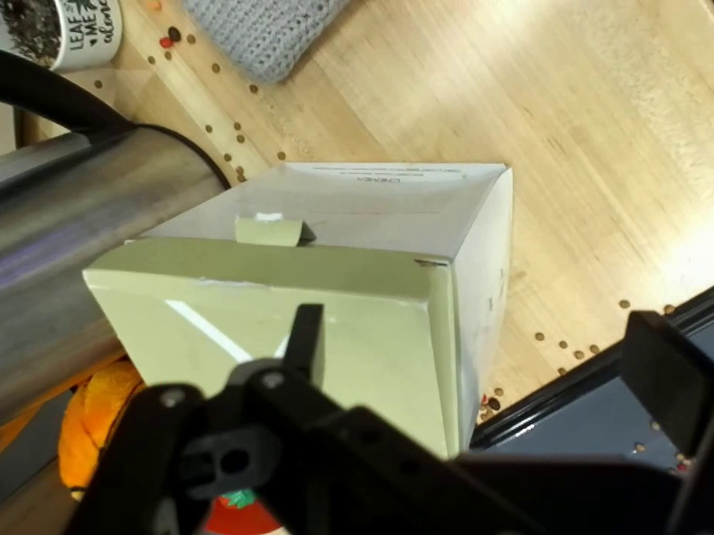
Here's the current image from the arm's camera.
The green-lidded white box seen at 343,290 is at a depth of 0.200 meters.
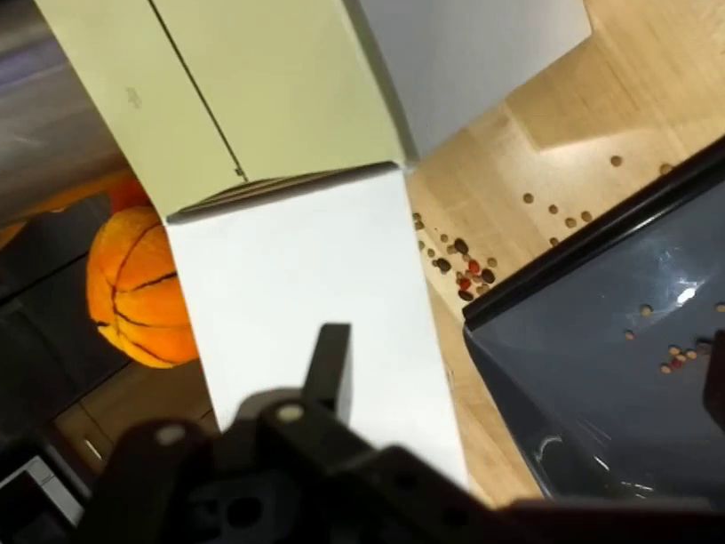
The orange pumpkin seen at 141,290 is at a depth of 0.548 meters.
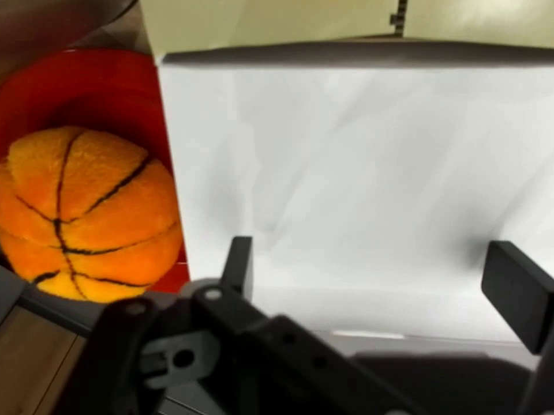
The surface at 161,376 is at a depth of 0.111 meters.
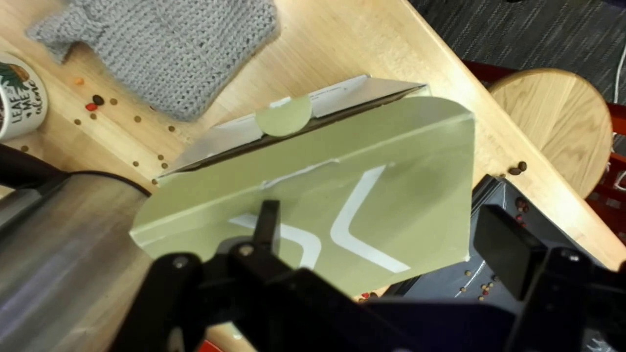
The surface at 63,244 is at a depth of 0.269 meters.
